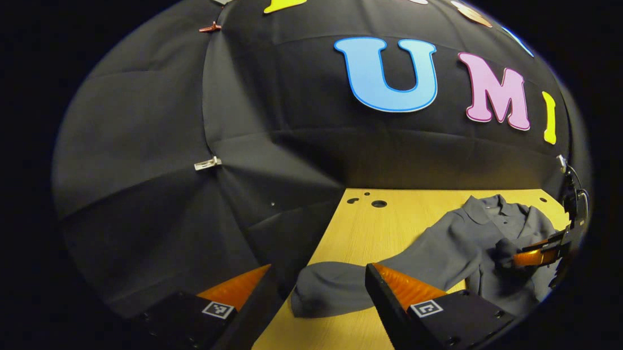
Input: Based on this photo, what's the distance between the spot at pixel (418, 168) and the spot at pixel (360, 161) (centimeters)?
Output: 22.8 centimeters
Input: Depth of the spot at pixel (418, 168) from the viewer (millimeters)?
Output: 587 millimeters
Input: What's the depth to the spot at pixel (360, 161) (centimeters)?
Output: 64.4 centimeters
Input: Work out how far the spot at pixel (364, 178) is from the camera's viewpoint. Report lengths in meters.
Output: 0.684 meters
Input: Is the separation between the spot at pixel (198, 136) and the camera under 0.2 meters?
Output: No
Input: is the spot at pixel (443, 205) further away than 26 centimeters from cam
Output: Yes
